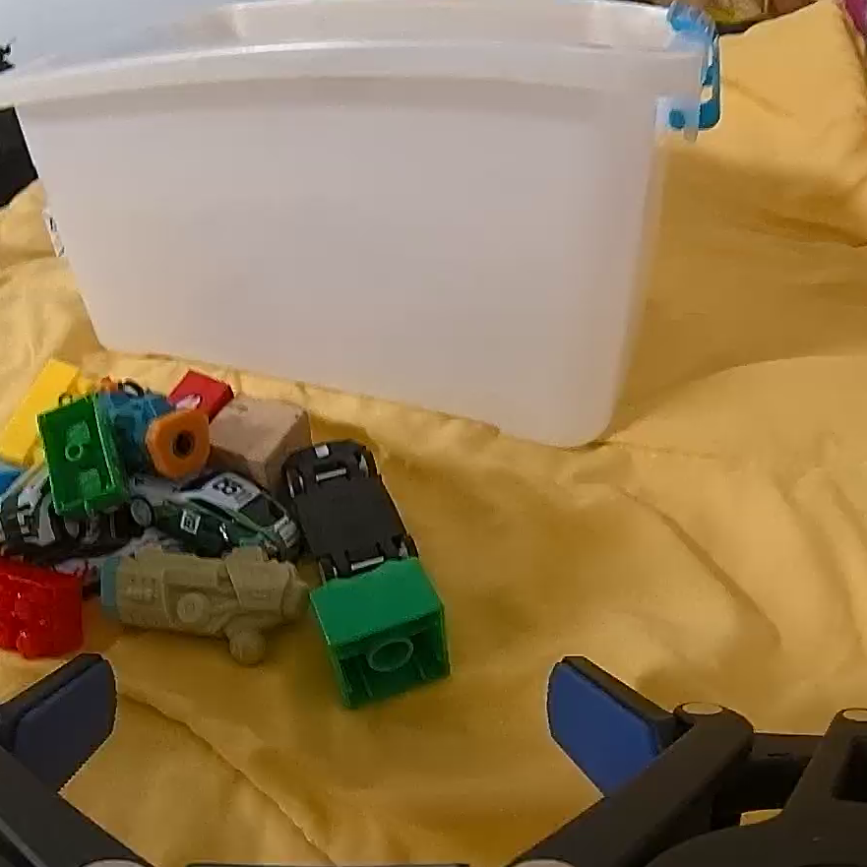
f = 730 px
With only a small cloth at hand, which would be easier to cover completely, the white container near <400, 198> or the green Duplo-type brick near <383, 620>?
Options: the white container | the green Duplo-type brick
the green Duplo-type brick
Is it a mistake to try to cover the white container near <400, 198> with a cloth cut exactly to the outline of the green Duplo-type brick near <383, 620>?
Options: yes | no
yes
